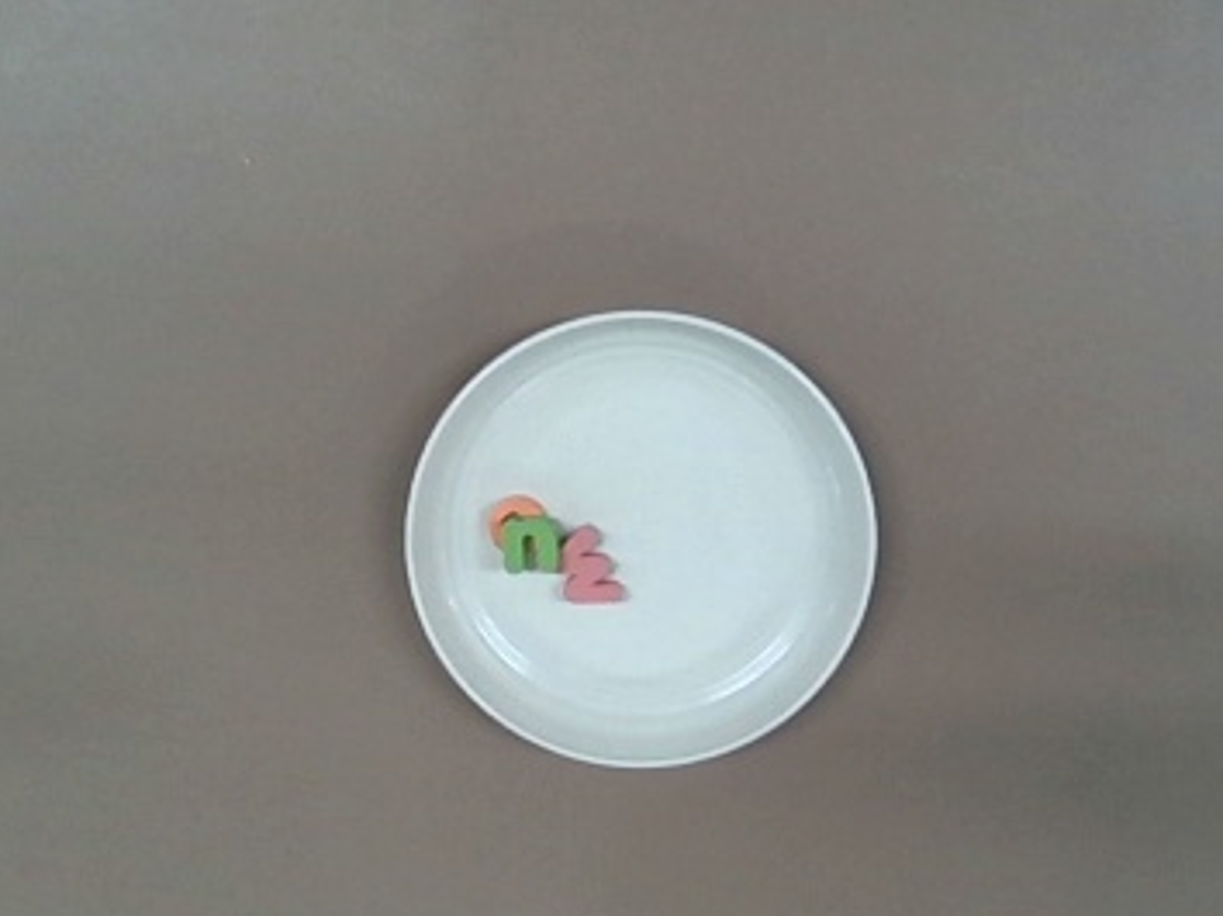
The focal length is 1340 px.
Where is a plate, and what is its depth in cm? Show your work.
Location: (658, 426)
Edges: (405, 539), (875, 539)
Size in the image = 875 - 405 = 470 px
Physical size ~ 20.0 cm
Depth = focal length * physical size / size in the image = 1340 * 20.0 / 470 = 57.0 cm
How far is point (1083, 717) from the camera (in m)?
0.605
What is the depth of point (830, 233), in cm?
56.2
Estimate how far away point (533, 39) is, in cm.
54.7
